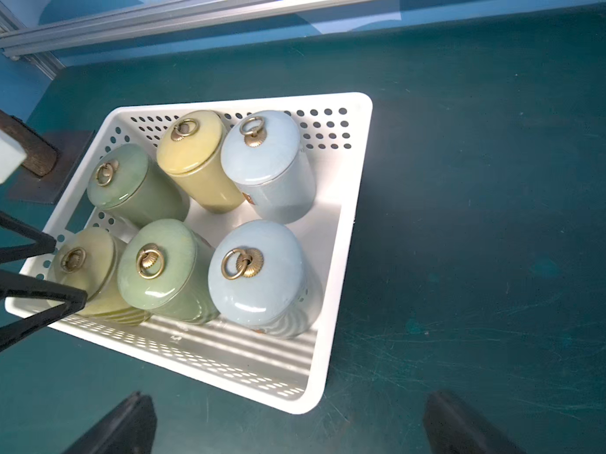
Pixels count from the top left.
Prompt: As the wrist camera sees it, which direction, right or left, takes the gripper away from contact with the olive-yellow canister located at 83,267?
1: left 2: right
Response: 2: right

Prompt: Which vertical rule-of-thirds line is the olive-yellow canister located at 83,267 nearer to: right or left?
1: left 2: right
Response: 1: left

